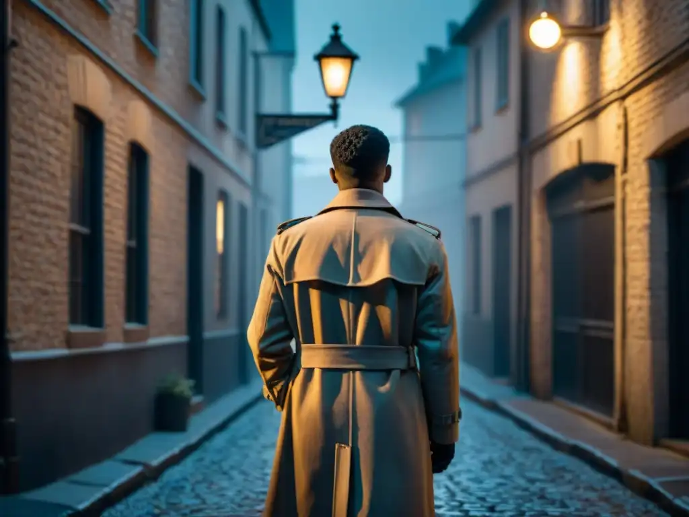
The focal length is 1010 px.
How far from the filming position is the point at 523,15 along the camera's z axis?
15.4 meters

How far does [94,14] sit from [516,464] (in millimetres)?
5370

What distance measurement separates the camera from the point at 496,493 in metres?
7.61

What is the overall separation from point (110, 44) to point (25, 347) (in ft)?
10.7

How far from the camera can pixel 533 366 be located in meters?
14.3

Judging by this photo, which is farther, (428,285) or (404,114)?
(404,114)

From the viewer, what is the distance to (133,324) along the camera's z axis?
33.3ft

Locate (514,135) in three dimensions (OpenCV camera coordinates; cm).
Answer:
(267, -193, 1587)

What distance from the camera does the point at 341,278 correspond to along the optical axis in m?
3.46

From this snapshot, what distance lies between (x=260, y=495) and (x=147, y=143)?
430cm

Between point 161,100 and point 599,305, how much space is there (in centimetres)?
549

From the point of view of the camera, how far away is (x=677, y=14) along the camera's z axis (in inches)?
348

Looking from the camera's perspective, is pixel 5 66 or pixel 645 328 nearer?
pixel 5 66

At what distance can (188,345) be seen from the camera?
13.2 meters

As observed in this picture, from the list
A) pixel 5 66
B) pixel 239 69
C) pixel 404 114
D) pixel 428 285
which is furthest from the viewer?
pixel 404 114

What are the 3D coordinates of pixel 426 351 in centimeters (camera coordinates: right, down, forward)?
(28, 32, 349)

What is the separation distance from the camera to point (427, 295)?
3.49 meters

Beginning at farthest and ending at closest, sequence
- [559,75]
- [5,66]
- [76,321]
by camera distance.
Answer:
[559,75], [76,321], [5,66]

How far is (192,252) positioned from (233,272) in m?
2.79

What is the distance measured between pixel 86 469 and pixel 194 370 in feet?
18.1

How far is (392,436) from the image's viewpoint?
3.43 meters

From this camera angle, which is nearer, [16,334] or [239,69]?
[16,334]

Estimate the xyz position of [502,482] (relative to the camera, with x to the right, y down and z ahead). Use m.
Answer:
(1.27, 1.79, 8.08)
